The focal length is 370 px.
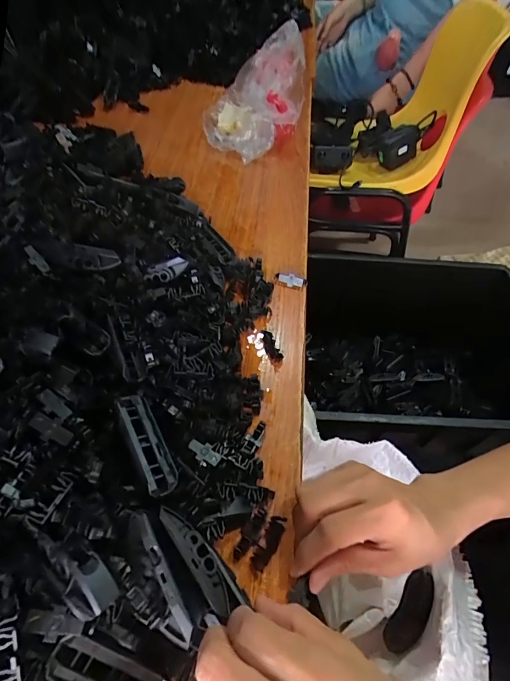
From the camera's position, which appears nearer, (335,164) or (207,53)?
(207,53)

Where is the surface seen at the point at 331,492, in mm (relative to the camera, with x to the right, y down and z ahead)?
(50, 99, 244)

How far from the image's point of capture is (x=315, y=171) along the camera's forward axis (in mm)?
883

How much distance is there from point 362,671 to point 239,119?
2.014 ft

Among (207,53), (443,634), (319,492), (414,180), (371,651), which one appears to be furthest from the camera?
(414,180)

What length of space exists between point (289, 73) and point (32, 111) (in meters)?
0.40

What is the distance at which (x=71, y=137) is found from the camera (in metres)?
0.44

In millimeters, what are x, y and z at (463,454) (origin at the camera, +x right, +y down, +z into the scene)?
(387, 212, 691)

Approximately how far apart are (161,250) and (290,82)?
361 millimetres

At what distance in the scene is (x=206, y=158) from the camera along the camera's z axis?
552 millimetres

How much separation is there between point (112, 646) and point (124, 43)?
2.794 feet

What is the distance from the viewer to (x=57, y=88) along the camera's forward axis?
0.59 metres

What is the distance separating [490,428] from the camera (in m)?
0.62

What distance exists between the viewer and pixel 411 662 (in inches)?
11.89

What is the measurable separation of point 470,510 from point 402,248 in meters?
0.82

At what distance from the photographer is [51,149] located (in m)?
0.41

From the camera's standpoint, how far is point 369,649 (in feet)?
1.09

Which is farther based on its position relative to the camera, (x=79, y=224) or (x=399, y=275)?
(x=399, y=275)

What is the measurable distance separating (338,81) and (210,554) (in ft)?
4.52

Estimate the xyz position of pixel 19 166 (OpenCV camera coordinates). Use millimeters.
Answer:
(-242, -179, 383)

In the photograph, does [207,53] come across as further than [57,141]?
Yes

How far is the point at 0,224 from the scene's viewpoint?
0.34 meters

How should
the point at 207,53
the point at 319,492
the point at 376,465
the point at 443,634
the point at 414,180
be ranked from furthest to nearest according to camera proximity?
the point at 414,180, the point at 207,53, the point at 376,465, the point at 443,634, the point at 319,492
